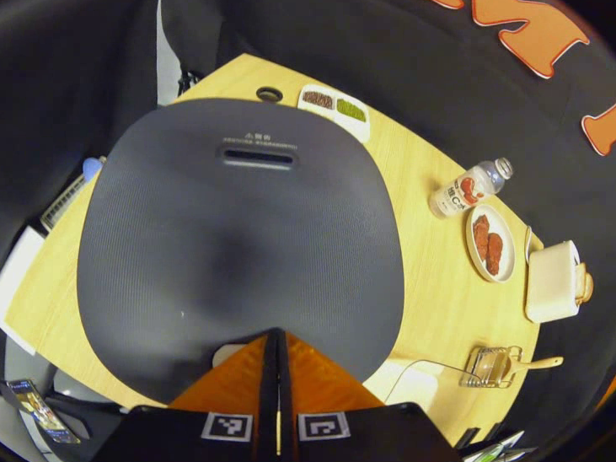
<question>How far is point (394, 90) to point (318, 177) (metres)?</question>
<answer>approximately 0.537 m</answer>
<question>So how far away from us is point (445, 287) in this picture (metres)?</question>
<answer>approximately 0.474 m</answer>
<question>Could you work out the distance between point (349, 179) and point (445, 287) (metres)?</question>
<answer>approximately 0.408 m</answer>
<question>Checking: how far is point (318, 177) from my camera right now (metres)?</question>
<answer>approximately 0.184 m</answer>
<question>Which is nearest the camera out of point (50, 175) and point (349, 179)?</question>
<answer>point (349, 179)</answer>
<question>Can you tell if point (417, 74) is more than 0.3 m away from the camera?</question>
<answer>yes</answer>
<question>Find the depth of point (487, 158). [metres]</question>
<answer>approximately 0.527 m</answer>
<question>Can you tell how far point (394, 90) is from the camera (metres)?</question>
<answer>approximately 0.545 m</answer>
